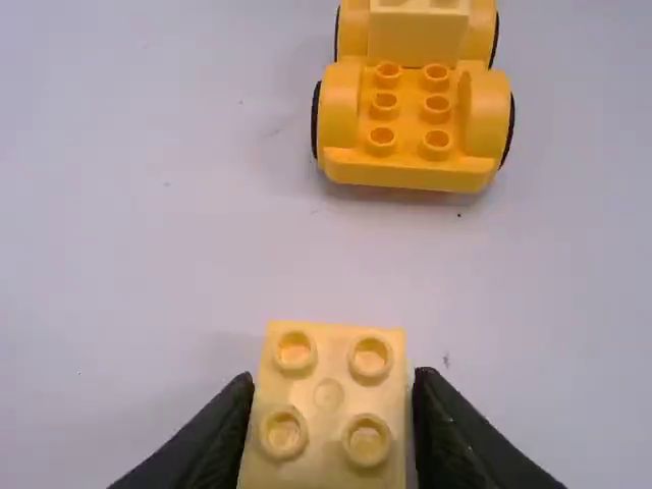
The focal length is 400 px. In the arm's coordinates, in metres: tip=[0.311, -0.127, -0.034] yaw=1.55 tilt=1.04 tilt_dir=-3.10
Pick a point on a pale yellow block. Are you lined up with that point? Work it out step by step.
Pale yellow block: at (327, 395)
Where the gripper would land if it went straight down: (336, 392)
Offset right in the image ≈ 0.000 m
Offset up in the image ≈ -0.005 m
Image right, in the arm's axes = (cos(yaw), sin(yaw)) = (cos(1.55), sin(1.55)) = (0.021, 1.000)
Image up, in the arm's axes = (-sin(yaw), cos(yaw)) = (-1.000, 0.021)
Move = offset right × image right + offset up × image up = 0.000 × (0.021, 1.000) + (-0.005) × (-1.000, 0.021) = (0.005, 0.000) m
Goal = tip + move = (0.311, -0.127) + (0.005, 0.000) = (0.316, -0.127) m
Length of the move = √(0.005² + 0.000²) = 0.005 m
Lined up (within 0.02 m)? 0.005 < 0.02, so yes
